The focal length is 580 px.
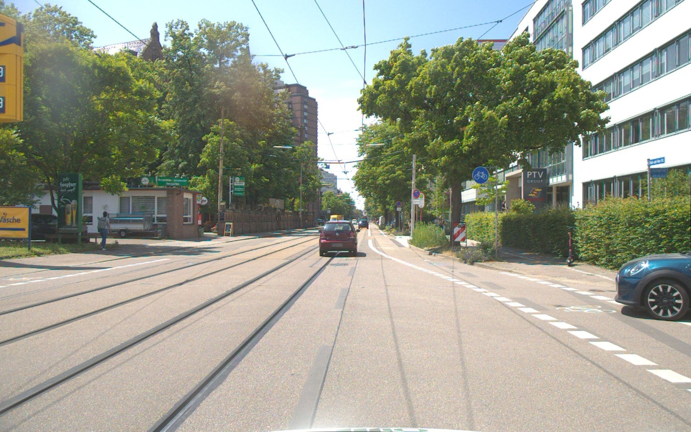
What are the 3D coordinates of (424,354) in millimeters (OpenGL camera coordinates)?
(835, -1538, -6605)

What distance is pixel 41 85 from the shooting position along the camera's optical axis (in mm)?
28887

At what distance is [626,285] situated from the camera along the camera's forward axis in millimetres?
9309

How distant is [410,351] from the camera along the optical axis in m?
6.77

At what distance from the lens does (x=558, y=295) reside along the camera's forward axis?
39.2 ft

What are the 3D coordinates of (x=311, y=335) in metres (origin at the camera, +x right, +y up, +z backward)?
(-0.54, -1.57, -7.81)

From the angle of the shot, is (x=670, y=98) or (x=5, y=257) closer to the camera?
(x=5, y=257)

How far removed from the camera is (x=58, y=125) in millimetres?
28656

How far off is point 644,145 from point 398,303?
27480mm

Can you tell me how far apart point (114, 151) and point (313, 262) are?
54.5 feet

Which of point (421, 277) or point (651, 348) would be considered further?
point (421, 277)

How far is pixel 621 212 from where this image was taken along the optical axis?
16.7 m

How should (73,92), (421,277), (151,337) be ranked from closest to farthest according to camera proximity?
(151,337), (421,277), (73,92)

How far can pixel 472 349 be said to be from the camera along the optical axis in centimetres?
705

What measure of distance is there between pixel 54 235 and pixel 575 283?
2236 centimetres

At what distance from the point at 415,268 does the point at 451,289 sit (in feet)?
20.7

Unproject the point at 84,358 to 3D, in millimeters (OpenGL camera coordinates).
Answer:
(-2958, -1542, -6435)

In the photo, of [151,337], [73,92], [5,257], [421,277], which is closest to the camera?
[151,337]

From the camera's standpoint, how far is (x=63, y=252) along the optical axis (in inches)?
961

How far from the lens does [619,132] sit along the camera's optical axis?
36293 millimetres

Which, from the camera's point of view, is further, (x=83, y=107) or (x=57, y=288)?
(x=83, y=107)

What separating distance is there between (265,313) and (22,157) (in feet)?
67.5

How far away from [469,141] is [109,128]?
1965 centimetres
